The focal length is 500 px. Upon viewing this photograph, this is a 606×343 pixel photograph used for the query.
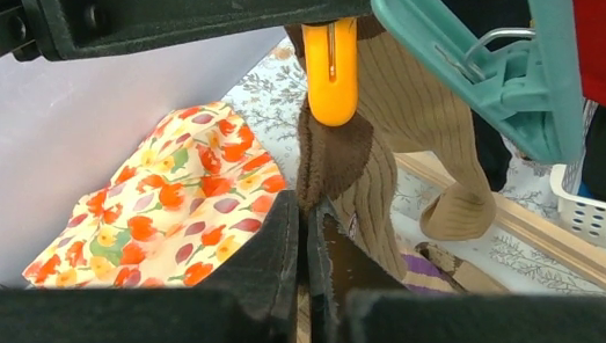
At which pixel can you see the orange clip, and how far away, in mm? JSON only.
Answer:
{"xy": [330, 74], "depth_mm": 145}

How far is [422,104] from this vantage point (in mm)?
290

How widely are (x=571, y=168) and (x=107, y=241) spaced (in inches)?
20.75

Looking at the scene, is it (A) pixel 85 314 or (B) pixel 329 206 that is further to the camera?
(B) pixel 329 206

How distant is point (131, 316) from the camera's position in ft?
0.111

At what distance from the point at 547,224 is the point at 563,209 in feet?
0.073

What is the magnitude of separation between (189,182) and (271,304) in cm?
57.3

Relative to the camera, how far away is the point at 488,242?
0.512m

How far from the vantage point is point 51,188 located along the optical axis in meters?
0.701

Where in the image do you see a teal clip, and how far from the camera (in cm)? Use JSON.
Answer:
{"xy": [467, 63], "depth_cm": 10.8}

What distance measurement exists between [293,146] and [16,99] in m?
0.352

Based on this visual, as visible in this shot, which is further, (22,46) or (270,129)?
(270,129)

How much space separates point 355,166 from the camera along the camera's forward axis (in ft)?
0.516

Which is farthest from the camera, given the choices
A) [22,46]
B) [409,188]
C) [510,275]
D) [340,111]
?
[409,188]

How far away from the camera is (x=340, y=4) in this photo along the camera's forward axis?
0.131 m

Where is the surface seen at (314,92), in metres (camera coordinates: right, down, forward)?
(0.003, -0.024, 0.148)

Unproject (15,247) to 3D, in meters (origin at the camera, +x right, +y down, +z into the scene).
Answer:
(-0.399, 0.105, 0.703)

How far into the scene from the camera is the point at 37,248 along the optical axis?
0.726 metres

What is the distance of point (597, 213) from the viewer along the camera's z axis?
16.89 inches
